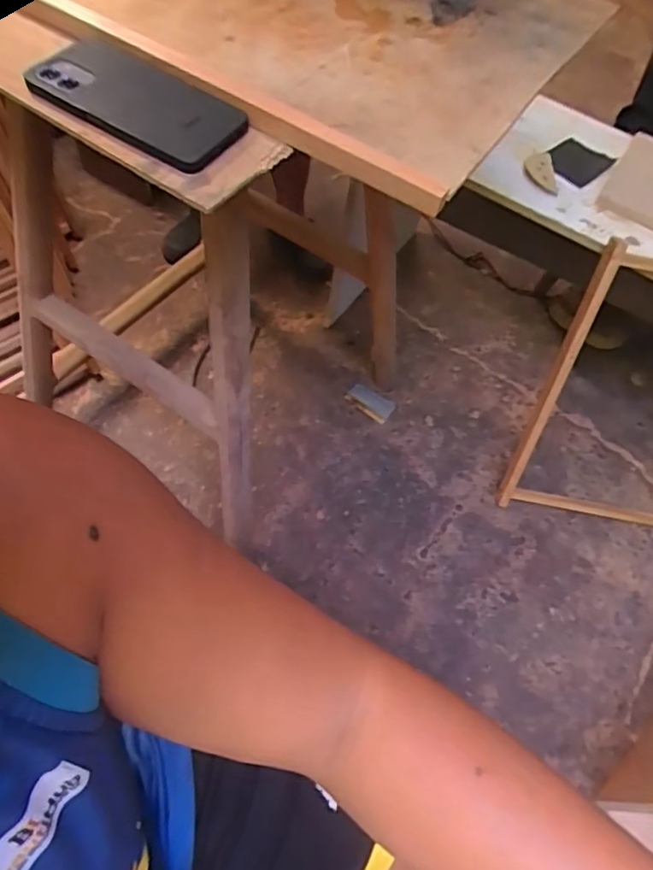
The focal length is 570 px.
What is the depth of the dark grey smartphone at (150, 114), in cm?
45.4
